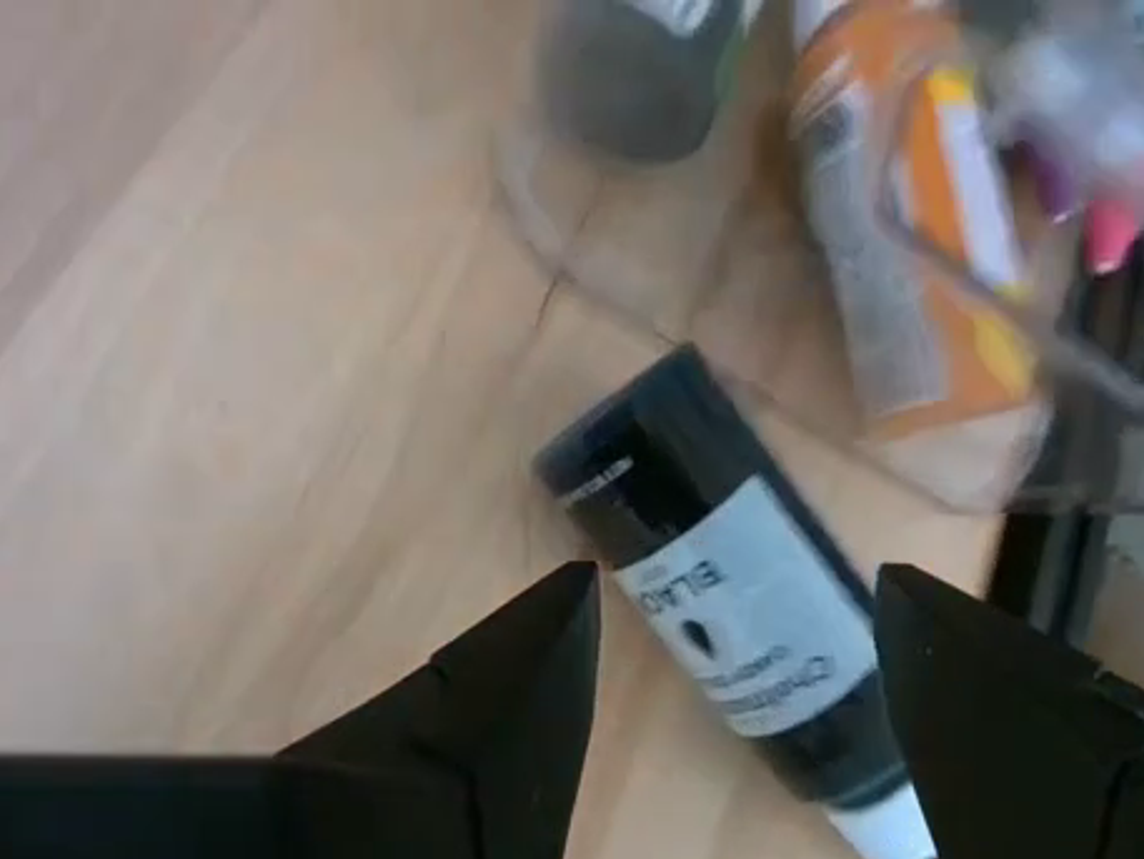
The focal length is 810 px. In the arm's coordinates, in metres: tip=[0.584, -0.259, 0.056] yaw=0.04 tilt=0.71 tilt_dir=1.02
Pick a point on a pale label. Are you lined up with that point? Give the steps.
Pale label: pixel (727, 602)
Where the gripper would land if lowered vertically: (655, 609)
Offset right in the picture ~ 0.011 m
Offset up in the picture ~ 0.002 m
Picture right, in the arm's axes = (cos(yaw), sin(yaw)) = (cos(0.04), sin(0.04)) = (0.999, 0.040)
Picture up, in the arm's axes = (-sin(yaw), cos(yaw)) = (-0.040, 0.999)
Move = offset right * picture right + offset up * picture up = 0.011 * (0.999, 0.040) + 0.002 * (-0.040, 0.999) = (0.011, 0.002) m
New position = tip + move = (0.584, -0.259) + (0.011, 0.002) = (0.595, -0.257) m
Length of the move = sqrt(0.011**2 + 0.002**2) = 0.011 m
Lined up (within 0.02 m)? 0.011 < 0.02, so yes
